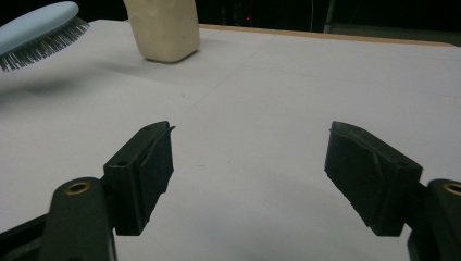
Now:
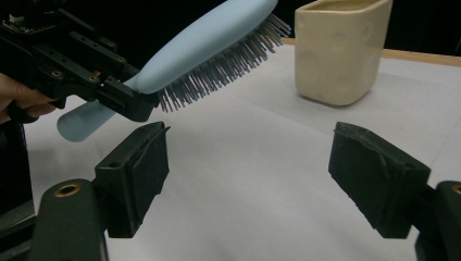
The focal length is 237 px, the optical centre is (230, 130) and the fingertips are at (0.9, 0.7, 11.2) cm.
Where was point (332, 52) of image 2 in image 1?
[150, 16]
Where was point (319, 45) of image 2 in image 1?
[140, 10]
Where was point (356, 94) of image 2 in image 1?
[181, 51]
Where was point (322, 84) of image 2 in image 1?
[153, 44]
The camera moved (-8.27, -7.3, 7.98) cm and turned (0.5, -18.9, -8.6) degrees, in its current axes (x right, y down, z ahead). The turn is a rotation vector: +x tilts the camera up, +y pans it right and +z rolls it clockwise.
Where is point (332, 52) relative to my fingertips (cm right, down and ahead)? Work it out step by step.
Match in image 1: (150, 16)
Lens distortion: small
With the camera's turn undone = (150, 16) rotated by (-0.5, 18.9, 8.6) degrees = (248, 19)
Parallax in x = 248 − 332 = -84 px
Pixels from centre = 248 − 230 = 18 px
Depth = (focal length × move right − pixels from centre × move ahead) / parallax = (237 × (-8.27) − 18 × 7.98) / (-84) = (-1959.99 − 143.64) / (-84) = -2103.63 / (-84) = 25.0 cm
Right of the camera = (x − centre x) × depth / focal length = (332 − 230) × 25.0 / 237 = 10.8 cm
Down from the camera = (y − centre y) × depth / focal length = (52 − 130) × 25.0 / 237 = -8.2 cm
From the fingertips = (right, down, depth) − fingertips = (10.8, -8.2, 25.0) − (0.9, 0.7, 11.2) = (9.9, -8.9, 13.8) cm
Is that point where the fingertips would close? no
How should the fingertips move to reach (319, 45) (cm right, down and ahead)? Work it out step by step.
Match in image 1: (140, 10)
Lens distortion: small
With the camera's turn undone = (140, 10) rotated by (-0.5, 18.9, 8.6) degrees = (239, 13)
Parallax in x = 239 − 319 = -80 px
Pixels from centre = 239 − 230 = 9 px
Depth = (focal length × move right − pixels from centre × move ahead) / parallax = (237 × (-8.27) − 9 × 7.98) / (-80) = (-1959.99 − 71.82) / (-80) = -2031.81 / (-80) = 25.4 cm
Right of the camera = (x − centre x) × depth / focal length = (319 − 230) × 25.4 / 237 = 9.5 cm
Down from the camera = (y − centre y) × depth / focal length = (45 − 130) × 25.4 / 237 = -9.1 cm
From the fingertips = (right, down, depth) − fingertips = (9.5, -9.1, 25.4) − (0.9, 0.7, 11.2) = (8.6, -9.8, 14.2) cm
Is that point where the fingertips would close? no
